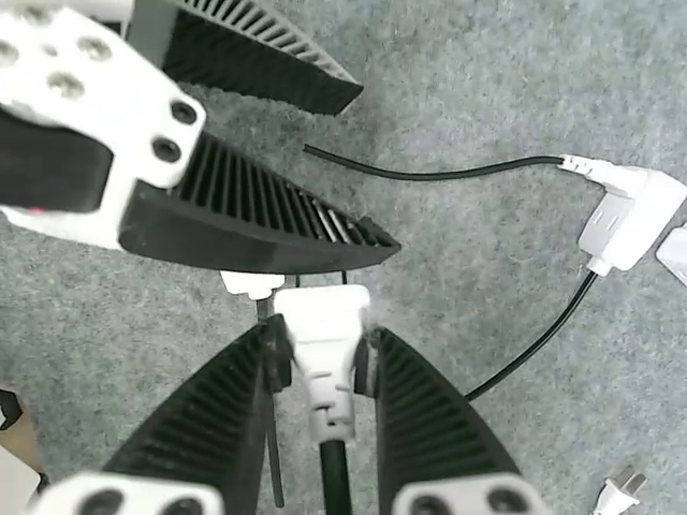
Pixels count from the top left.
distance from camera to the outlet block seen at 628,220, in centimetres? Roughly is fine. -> 24
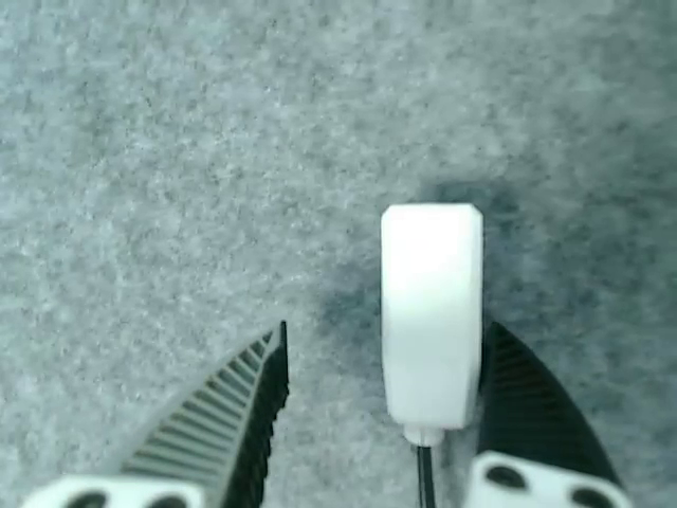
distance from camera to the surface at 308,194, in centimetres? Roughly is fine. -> 13
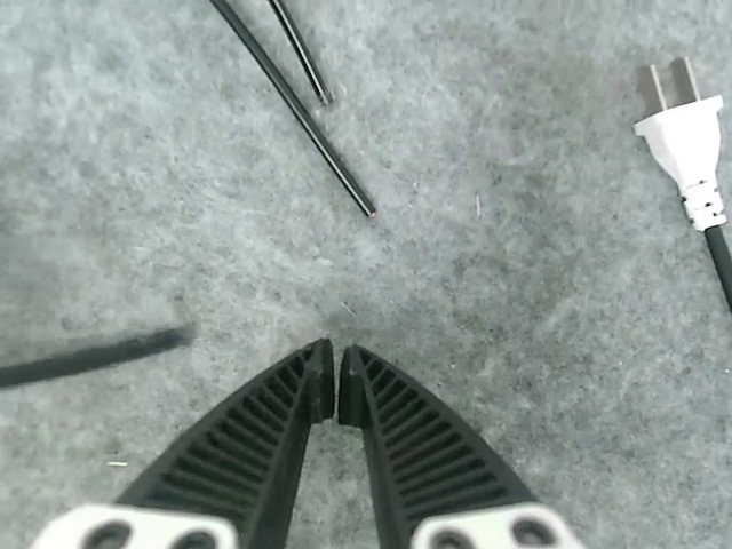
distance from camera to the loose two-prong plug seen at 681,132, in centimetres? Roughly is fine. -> 15
